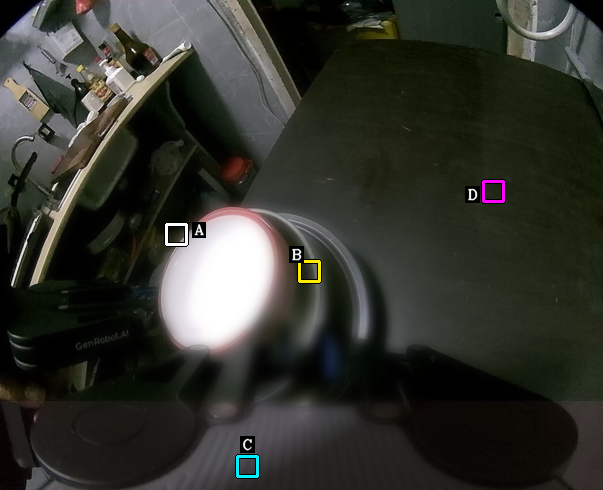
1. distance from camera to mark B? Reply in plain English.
The camera is 145 millimetres from mark B.
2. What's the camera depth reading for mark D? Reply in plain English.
It's 195 millimetres away.
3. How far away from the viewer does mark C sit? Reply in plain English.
The depth is 38 millimetres.
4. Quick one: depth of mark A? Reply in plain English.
Somewhere near 1106 millimetres.
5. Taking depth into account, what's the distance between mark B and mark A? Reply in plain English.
About 1117 millimetres apart.
